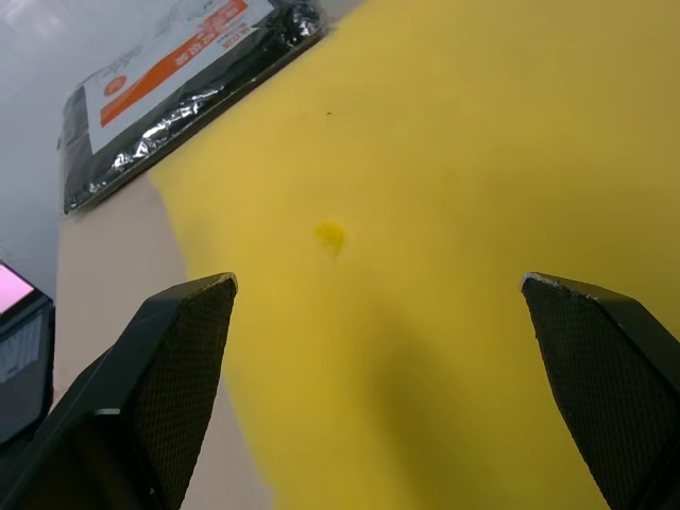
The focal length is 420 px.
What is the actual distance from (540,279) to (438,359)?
53mm

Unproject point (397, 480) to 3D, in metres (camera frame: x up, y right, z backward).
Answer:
(-0.066, 0.017, -0.120)

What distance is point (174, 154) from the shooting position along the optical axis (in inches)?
12.60

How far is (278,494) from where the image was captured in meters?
0.138

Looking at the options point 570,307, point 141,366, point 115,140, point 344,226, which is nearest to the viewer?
point 141,366

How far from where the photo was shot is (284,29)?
0.351 metres

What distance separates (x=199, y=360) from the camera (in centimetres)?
7.7

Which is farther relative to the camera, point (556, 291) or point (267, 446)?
point (267, 446)

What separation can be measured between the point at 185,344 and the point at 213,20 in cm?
43.1

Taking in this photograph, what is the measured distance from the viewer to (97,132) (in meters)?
0.404

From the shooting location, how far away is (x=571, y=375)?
8.0 centimetres

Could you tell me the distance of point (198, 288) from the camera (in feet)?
0.269

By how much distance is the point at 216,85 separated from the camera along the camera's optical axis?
1.161 feet

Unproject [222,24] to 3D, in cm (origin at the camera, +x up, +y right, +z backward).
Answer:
(21.4, -10.9, -39.9)

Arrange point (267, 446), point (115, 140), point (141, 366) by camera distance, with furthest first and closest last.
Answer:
point (115, 140), point (267, 446), point (141, 366)

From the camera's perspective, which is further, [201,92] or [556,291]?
[201,92]

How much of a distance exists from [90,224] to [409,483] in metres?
0.341

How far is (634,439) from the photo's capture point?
0.063m

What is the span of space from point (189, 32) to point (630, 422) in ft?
1.566

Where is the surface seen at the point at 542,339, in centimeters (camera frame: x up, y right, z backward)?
(-1.9, 4.4, -9.1)

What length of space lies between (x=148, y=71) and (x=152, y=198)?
0.562 feet

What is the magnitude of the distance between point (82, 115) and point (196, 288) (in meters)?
0.463
